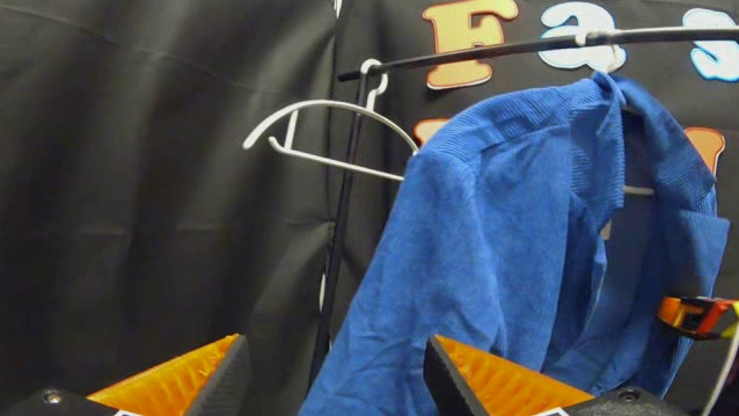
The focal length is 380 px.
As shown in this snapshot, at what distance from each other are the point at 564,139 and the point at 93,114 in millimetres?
671

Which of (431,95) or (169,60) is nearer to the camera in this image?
(169,60)

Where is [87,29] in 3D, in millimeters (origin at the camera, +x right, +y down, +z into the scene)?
(-467, -318, 409)

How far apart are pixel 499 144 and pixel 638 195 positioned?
178 mm

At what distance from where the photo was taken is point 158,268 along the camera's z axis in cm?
64.9

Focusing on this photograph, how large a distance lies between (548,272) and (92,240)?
26.20 inches

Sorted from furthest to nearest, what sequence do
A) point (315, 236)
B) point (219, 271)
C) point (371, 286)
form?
point (315, 236)
point (219, 271)
point (371, 286)

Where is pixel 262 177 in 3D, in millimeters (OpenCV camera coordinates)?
(-272, -83, 912)

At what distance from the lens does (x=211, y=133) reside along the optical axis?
737 millimetres

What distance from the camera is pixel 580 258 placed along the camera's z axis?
1.038 ft

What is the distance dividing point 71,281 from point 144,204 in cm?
22.3

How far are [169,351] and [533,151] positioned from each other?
81.1 cm

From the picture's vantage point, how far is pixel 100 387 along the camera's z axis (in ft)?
1.667

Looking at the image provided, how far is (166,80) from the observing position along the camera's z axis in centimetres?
59.9

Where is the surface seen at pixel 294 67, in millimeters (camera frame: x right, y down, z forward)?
(-212, -453, 974)

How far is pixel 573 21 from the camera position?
744 millimetres

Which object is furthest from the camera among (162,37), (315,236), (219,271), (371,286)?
(315,236)

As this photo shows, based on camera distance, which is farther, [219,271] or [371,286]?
[219,271]

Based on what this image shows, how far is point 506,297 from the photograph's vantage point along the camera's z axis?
301mm

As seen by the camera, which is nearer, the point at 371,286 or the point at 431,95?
the point at 371,286

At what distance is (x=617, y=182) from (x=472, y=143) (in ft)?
0.439

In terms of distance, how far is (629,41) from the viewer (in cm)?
28.5

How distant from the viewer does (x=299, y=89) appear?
3.308ft
